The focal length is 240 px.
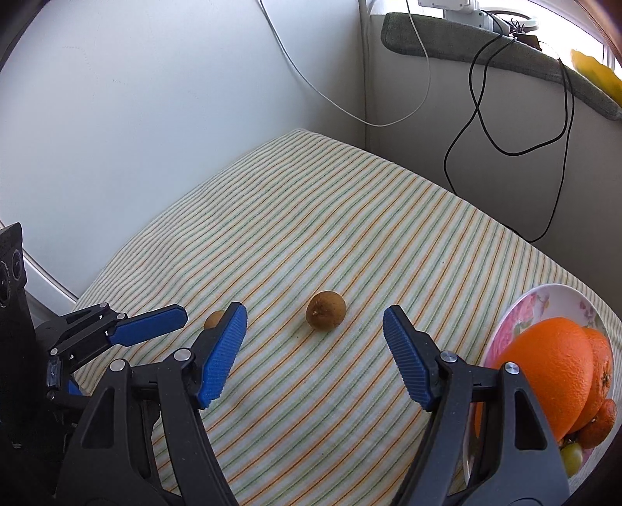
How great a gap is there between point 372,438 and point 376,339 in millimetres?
68

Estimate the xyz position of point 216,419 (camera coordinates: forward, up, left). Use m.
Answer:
(0.121, -0.117, 0.065)

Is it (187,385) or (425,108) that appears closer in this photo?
(187,385)

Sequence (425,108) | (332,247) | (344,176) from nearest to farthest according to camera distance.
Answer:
(332,247) < (344,176) < (425,108)

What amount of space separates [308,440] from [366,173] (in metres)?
0.251

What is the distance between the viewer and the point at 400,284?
0.554 feet

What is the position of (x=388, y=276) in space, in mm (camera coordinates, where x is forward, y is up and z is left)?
(175, -22, -58)

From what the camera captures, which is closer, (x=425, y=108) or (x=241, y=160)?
(x=241, y=160)

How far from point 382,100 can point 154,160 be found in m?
0.403

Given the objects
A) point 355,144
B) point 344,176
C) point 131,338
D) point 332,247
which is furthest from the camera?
point 355,144

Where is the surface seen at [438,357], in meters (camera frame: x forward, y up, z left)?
(0.071, -0.040, -0.045)

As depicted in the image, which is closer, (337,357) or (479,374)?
(479,374)

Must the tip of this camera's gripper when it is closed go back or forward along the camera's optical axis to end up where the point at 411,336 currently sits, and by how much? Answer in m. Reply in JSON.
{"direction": "back", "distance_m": 0.043}

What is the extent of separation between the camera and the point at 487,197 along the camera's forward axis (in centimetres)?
34.8

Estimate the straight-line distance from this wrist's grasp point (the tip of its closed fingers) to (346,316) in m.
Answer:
0.041

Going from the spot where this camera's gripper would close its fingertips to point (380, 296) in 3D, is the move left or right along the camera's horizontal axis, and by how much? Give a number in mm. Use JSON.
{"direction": "right", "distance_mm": 48}

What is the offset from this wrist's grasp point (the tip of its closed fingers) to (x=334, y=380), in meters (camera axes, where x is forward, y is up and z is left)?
(0.006, -0.049, -0.012)

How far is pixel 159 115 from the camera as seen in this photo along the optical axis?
197mm

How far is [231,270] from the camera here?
19.5 centimetres

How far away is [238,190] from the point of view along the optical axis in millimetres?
260

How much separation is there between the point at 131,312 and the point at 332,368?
192 mm

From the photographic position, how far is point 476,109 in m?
0.226

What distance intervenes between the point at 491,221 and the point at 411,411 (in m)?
0.191

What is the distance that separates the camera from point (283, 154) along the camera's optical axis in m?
0.293

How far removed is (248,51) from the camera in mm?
220

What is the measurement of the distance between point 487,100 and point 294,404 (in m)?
0.438

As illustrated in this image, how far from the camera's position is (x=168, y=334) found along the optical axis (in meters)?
0.162
